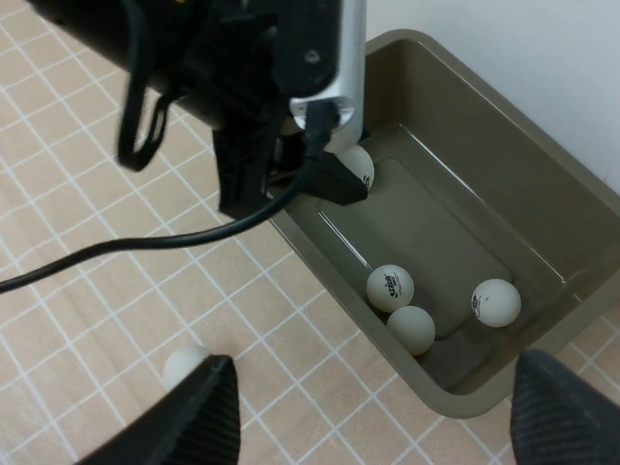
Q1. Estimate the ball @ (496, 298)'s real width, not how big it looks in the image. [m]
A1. 0.039 meters.

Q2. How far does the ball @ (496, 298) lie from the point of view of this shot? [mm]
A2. 470 millimeters.

